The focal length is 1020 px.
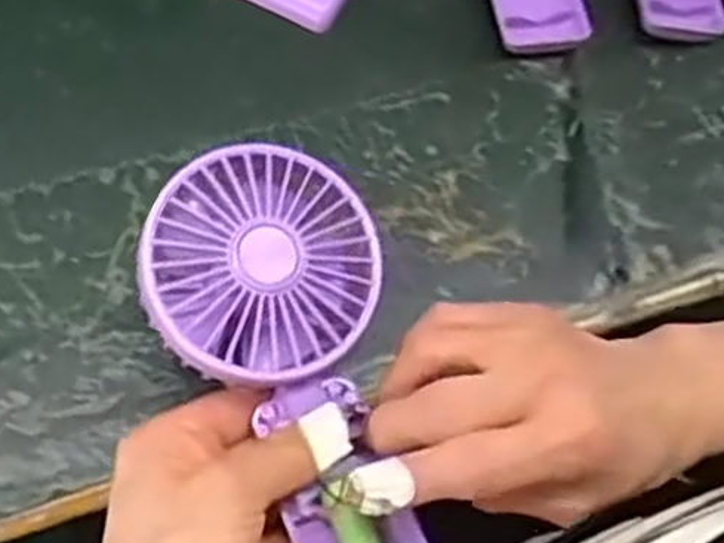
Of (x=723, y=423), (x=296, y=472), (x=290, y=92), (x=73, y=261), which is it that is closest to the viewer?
(x=296, y=472)

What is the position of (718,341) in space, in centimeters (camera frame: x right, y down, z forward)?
(13.8, 2.7, 40.5)

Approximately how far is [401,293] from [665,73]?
199 mm

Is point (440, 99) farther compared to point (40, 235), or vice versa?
point (440, 99)

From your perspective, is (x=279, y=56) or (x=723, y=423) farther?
(x=279, y=56)

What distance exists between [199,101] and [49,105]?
0.238 feet

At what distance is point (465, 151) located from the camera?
0.50 meters

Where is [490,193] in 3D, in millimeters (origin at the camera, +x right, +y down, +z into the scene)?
(62, -38, 493)

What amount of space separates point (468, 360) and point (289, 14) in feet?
0.80

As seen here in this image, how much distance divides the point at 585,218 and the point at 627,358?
0.12m

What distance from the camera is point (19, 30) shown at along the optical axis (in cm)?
49.2

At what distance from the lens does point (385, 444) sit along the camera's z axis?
35.2 cm

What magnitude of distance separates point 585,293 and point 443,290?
66mm

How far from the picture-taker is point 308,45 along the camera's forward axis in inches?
20.47

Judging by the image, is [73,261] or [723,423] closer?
[723,423]

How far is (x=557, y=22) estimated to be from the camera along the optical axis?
529 millimetres

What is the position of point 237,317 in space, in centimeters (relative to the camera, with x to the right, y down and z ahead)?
(-4.4, 1.6, 36.1)

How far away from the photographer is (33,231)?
0.46 meters

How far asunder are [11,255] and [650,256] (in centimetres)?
29.6

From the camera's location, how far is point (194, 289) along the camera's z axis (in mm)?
354

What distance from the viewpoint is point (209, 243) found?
36.3cm

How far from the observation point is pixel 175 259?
35.4 centimetres

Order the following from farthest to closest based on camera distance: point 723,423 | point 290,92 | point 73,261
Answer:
1. point 290,92
2. point 73,261
3. point 723,423
